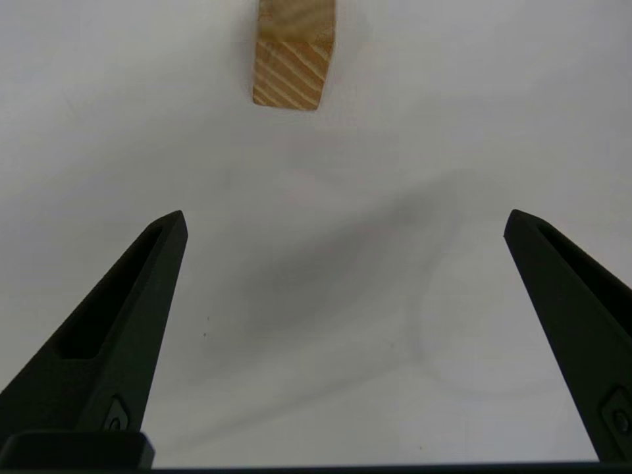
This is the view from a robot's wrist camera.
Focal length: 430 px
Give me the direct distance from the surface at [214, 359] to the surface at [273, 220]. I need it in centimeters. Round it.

8 cm

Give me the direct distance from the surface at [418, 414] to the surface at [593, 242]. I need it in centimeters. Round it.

13 cm

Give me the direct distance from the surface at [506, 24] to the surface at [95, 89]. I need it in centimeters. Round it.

16 cm

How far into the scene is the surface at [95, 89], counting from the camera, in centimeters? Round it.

16 cm

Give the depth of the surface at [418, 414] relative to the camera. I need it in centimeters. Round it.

24 cm

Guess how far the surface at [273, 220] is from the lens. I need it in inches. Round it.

7 in

